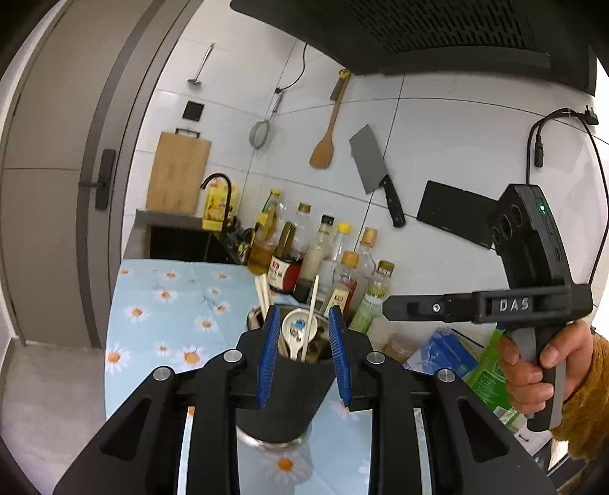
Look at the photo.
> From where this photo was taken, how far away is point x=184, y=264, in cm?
64.0 cm
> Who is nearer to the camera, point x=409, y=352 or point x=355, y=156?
point x=409, y=352
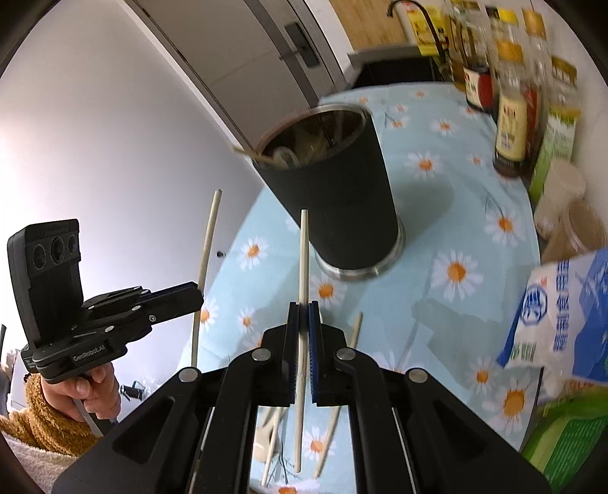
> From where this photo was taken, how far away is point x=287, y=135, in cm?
21.4 cm
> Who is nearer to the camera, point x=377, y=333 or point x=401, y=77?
point x=377, y=333
